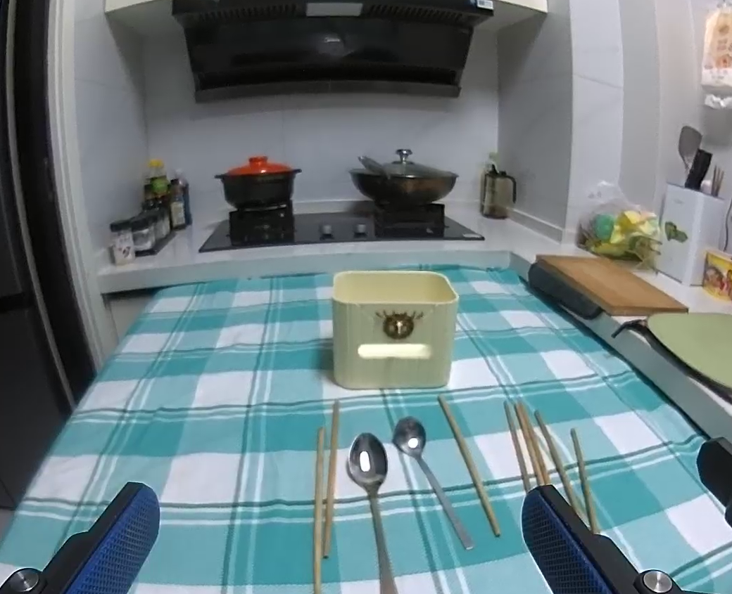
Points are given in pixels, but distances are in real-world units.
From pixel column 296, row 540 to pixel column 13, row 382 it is 1.061 m.
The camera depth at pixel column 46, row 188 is 0.754 m.
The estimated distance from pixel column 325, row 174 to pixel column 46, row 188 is 0.946 m.
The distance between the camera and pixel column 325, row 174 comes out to 1.502 m.
